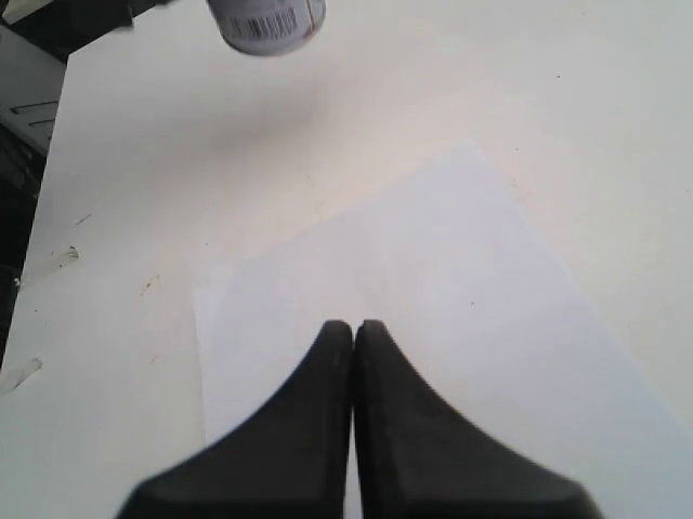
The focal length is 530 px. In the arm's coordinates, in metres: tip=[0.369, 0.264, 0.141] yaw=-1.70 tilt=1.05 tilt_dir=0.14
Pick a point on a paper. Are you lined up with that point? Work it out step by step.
Paper: at (441, 258)
Spot straight below the gripper: (485, 509)
Error right in the picture ≈ -0.006 m
Error up in the picture ≈ 0.134 m
Picture right, in the arm's axes = (cos(yaw), sin(yaw)) = (cos(-1.70), sin(-1.70)) = (-0.129, -0.992)
Picture up, in the arm's axes = (-sin(yaw), cos(yaw)) = (0.992, -0.129)
Move = error right × picture right + error up × picture up = -0.006 × (-0.129, -0.992) + 0.134 × (0.992, -0.129) = (0.134, -0.011) m
Goal = tip + move = (0.369, 0.264) + (0.134, -0.011) = (0.503, 0.253) m
Length of the move = √(0.134² + (-0.011)²) = 0.134 m
Lined up (within 0.02 m)? 0.134 ≥ 0.02, so no
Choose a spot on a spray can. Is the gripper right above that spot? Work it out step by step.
Spray can: at (261, 27)
Spot straight below the gripper: (485, 509)
Error right in the picture ≈ -0.080 m
Error up in the picture ≈ 0.258 m
Picture right, in the arm's axes = (cos(yaw), sin(yaw)) = (cos(-1.70), sin(-1.70)) = (-0.129, -0.992)
Picture up, in the arm's axes = (-sin(yaw), cos(yaw)) = (0.992, -0.129)
Move = error right × picture right + error up × picture up = -0.080 × (-0.129, -0.992) + 0.258 × (0.992, -0.129) = (0.266, 0.046) m
Goal = tip + move = (0.369, 0.264) + (0.266, 0.046) = (0.635, 0.310) m
Length of the move = √(0.266² + 0.046²) = 0.270 m
Lined up (within 0.02 m)? 0.270 ≥ 0.02, so no
